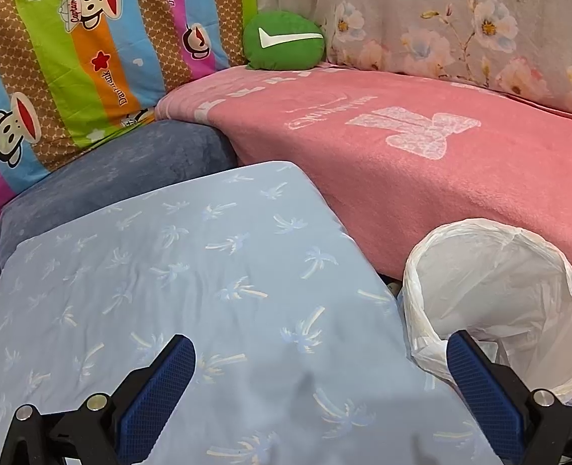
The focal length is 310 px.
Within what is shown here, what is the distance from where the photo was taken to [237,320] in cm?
29.9

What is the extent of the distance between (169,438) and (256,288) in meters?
0.182

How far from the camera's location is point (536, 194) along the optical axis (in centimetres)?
34.0

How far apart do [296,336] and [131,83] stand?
1032mm

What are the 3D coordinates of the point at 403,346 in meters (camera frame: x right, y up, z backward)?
(0.103, -0.102, -0.249)

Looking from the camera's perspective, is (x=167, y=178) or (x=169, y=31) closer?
(x=167, y=178)

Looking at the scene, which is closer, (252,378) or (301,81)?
(252,378)

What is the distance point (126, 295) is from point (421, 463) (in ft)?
1.178

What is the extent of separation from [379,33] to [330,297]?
106.9 cm

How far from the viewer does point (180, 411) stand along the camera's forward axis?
224mm

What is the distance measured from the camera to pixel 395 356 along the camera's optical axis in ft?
0.794

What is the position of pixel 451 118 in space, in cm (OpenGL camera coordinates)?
(35.2, 25.4, -57.2)

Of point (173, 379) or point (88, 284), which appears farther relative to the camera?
point (88, 284)

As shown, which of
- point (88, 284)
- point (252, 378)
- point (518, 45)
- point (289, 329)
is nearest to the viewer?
point (252, 378)

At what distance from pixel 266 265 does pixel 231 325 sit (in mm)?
88

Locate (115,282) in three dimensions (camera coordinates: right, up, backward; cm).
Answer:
(-22.9, -6.3, -36.4)

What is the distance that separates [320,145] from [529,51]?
2.447 feet

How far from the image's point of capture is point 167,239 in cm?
42.3

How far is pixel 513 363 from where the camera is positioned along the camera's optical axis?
1.152 feet

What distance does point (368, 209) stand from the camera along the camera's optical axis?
52.3cm

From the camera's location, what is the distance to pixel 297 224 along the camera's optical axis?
41.1 centimetres

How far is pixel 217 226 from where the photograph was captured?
1.414 ft

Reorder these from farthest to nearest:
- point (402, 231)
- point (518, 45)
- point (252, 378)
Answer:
point (518, 45)
point (402, 231)
point (252, 378)
